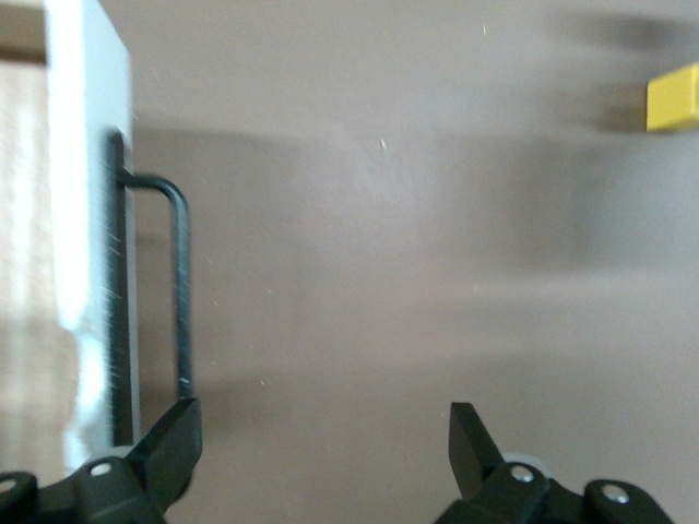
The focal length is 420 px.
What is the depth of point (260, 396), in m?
0.370
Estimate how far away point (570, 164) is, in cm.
42.9
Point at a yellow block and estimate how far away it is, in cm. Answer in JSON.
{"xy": [673, 92], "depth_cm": 42.5}
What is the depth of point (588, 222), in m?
0.437
